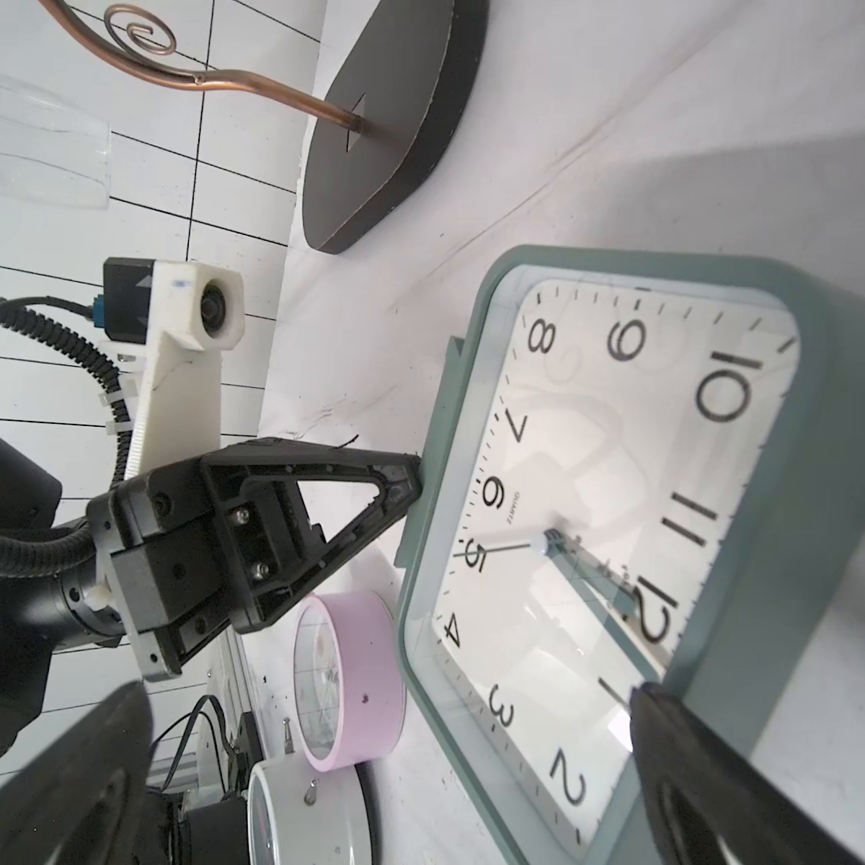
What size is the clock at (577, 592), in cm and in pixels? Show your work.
Real size ≈ 14.2 cm
Endpoints: (473, 800), (747, 258)
Size in the image = √((747 − 473)² + (800 − 258)²) = 607 px
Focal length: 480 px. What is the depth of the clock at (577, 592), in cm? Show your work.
Distance = focal length × real size / size in the image = 480 × 14.2 / 607 = 11.2 cm
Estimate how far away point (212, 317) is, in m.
0.20
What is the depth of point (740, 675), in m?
0.10
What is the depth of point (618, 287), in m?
0.12
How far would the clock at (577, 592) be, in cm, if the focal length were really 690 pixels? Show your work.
Distance = focal length × real size / size in the image = 690 × 14.2 / 607 = 16.1 cm
